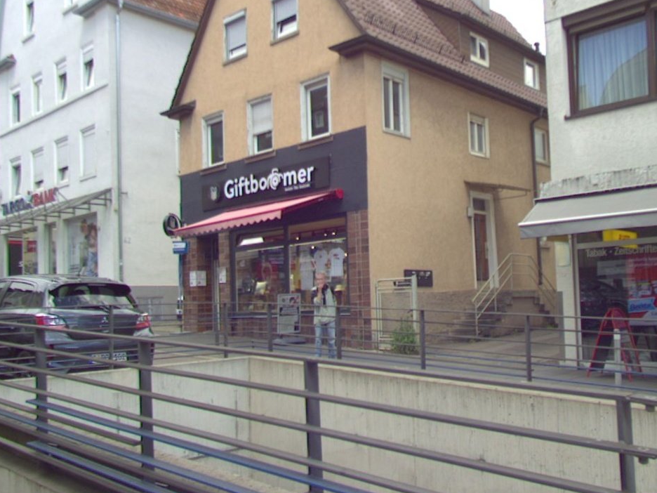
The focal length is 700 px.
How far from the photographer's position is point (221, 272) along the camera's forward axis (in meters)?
19.0

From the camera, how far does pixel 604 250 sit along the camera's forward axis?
38.8 feet

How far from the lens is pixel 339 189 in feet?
52.6

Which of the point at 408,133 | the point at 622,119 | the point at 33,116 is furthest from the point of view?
the point at 33,116

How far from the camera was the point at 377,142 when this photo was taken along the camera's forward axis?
15812 mm

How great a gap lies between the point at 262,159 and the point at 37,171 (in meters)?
13.4

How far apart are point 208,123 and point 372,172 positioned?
6360 millimetres

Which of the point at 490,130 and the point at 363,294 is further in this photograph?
the point at 490,130

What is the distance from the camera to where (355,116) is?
15.8m

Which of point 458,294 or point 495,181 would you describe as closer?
point 458,294

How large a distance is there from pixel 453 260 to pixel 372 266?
10.3 ft

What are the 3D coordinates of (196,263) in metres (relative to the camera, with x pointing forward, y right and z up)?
(20.00, -3.72, -0.49)

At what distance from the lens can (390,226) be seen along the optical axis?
1594 centimetres

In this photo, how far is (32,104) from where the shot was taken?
27966 millimetres

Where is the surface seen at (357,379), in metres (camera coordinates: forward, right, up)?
(11.34, 0.49, -2.10)

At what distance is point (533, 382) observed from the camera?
1058 centimetres

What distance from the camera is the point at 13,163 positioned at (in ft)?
95.2

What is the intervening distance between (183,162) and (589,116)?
1220 cm

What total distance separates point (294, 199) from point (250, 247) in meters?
2.19

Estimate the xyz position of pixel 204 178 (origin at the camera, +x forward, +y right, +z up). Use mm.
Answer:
(19836, -3445, 1854)

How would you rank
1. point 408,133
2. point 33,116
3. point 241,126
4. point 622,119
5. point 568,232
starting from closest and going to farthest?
point 568,232 < point 622,119 < point 408,133 < point 241,126 < point 33,116

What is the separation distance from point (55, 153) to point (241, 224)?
13825 mm

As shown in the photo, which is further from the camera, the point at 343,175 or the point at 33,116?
the point at 33,116
